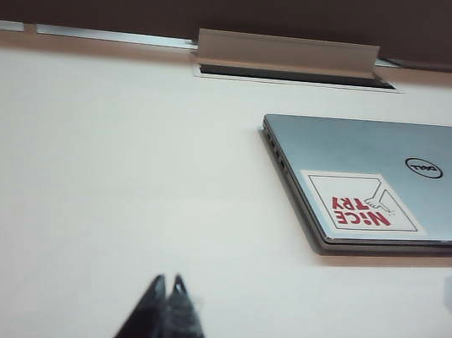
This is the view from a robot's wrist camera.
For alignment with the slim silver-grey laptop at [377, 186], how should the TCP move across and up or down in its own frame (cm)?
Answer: right by 18.1cm / down by 15.6cm
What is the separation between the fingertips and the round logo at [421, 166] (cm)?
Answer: 42.8cm
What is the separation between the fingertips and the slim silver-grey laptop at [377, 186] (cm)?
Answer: 35.0cm
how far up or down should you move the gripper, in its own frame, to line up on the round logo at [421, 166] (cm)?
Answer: down by 16.5cm
